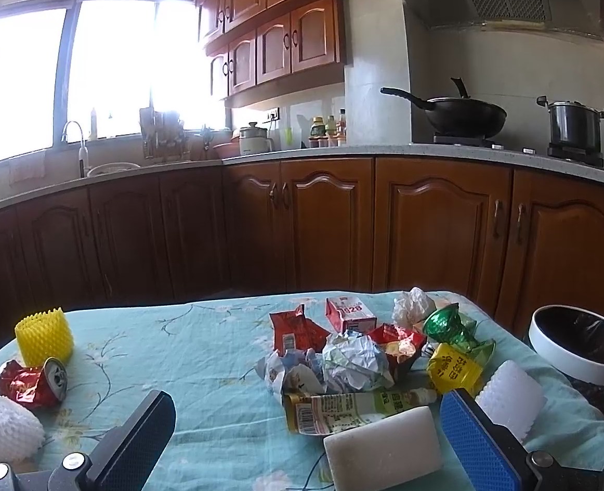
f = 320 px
In the real scene, the crushed red can seen at (34, 381) and the flattened bottle seen at (356, 404) are separated by 15.6 inches, point to point.
The Euclidean distance from the table seen at (211, 464) to the white foam block seen at (382, 459) measures 6.1 inches.
Between the table seen at (211, 464) and the crushed red can seen at (34, 381), the lens is nearest to the table.
Checking point (244, 206) against the white foam block seen at (382, 459), the farther from the camera turns out to be point (244, 206).
